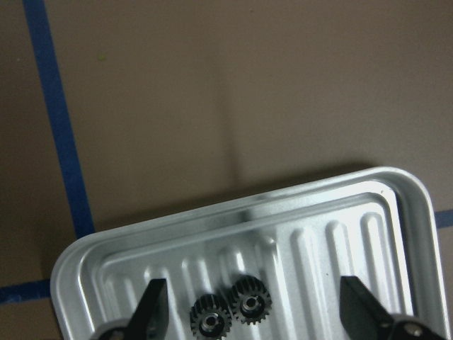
Measure the gap from the fingertips to the silvery tray near column 396, row 213.
[1] 92 mm [2] 46 mm
Answer: 1
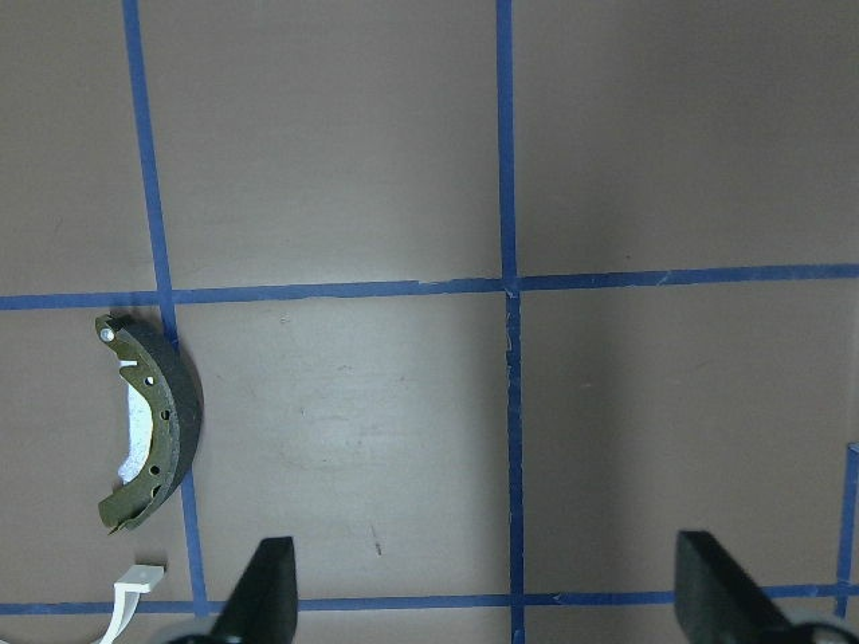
Measure the gap from the fingertips to the brake shoe near column 148, row 424.
[1] 173 mm [2] 347 mm
Answer: 2
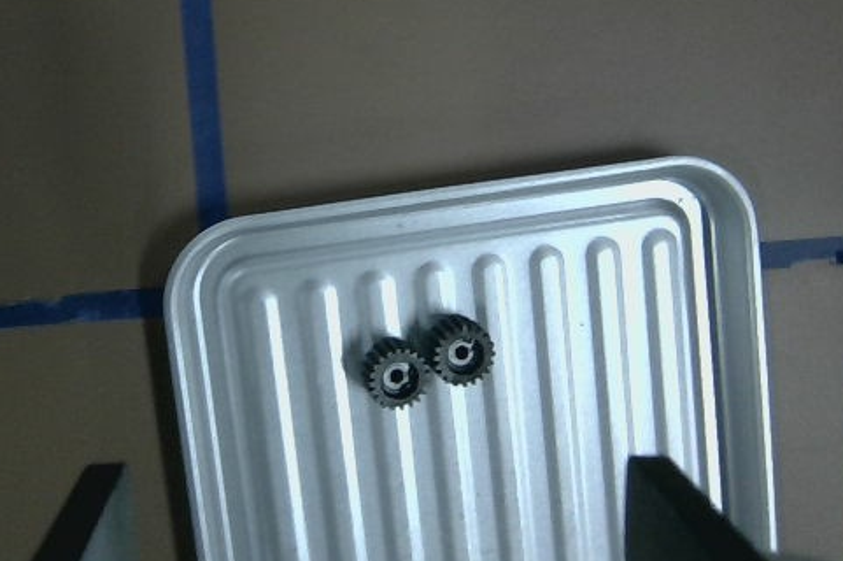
Measure the gap from the fingertips to the silvery ribbed tray near column 587, row 465.
[1] 1039 mm [2] 162 mm [3] 301 mm [4] 560 mm
Answer: 2
